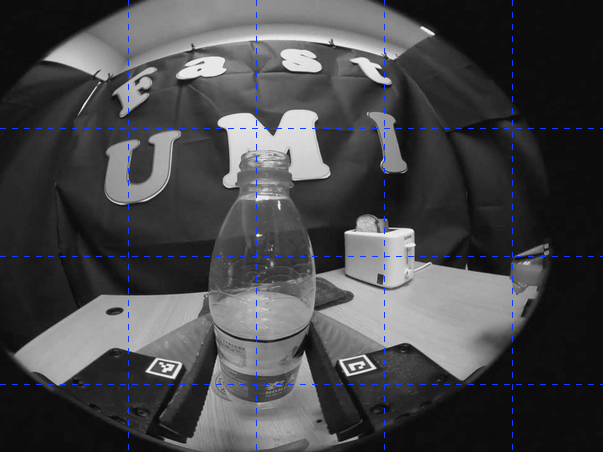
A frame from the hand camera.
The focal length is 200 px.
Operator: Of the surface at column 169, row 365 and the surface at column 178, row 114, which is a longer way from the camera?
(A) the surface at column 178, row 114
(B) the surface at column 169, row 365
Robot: A
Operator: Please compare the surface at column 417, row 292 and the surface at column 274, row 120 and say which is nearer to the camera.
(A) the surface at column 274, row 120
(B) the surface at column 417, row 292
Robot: B
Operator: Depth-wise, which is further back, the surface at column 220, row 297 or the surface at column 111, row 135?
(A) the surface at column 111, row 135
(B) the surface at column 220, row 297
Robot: A
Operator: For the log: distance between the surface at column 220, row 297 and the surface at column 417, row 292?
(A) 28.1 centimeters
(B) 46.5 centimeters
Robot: B
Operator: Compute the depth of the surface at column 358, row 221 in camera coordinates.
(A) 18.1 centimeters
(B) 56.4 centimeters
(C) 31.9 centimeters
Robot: B
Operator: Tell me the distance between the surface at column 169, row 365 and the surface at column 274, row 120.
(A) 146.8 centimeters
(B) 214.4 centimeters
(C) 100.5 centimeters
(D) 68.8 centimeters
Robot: D
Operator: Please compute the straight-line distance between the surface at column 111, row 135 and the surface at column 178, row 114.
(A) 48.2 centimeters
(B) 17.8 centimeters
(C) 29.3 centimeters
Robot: C
